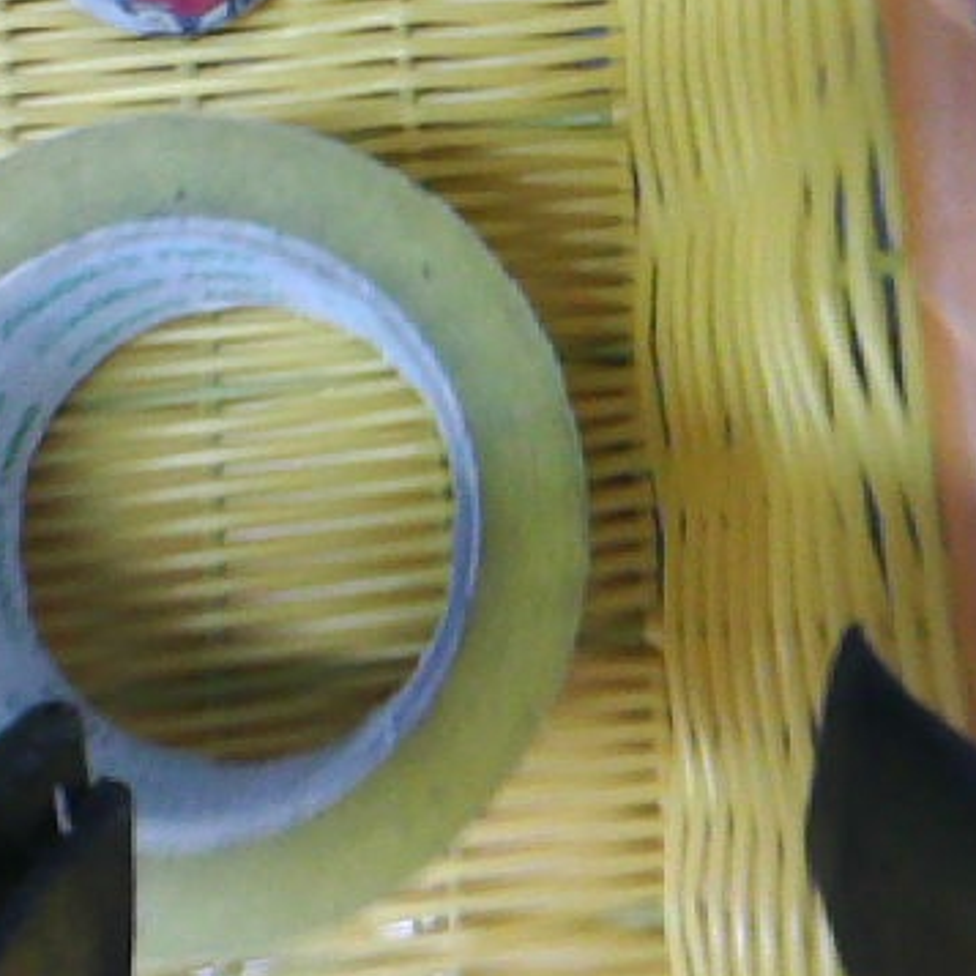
<question>If the tape must end up exactly halfway across the photo, which way does it travel, right or left?</question>
<answer>Right.</answer>
<question>As the wrist camera sees it, which direction, left or right, takes the gripper away from contact with the tape?</question>
<answer>Right.</answer>
